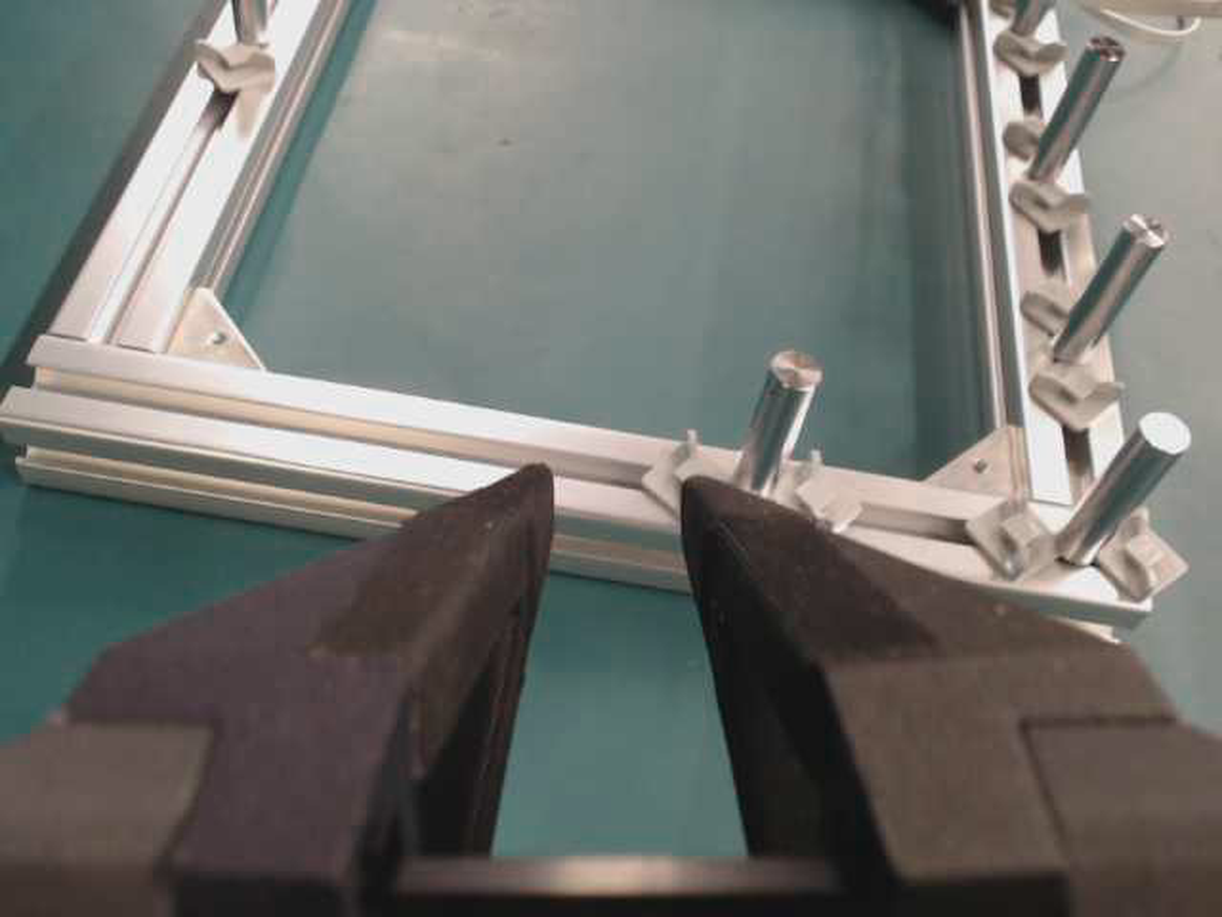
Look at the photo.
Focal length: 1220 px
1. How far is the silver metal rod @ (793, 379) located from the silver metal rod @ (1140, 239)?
117 mm
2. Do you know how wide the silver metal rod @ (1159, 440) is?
12 mm
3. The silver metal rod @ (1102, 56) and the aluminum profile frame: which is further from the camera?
The silver metal rod
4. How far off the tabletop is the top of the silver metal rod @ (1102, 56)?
80 mm
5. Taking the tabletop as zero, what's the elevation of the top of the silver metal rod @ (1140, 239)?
80 mm
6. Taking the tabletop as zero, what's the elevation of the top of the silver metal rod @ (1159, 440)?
81 mm
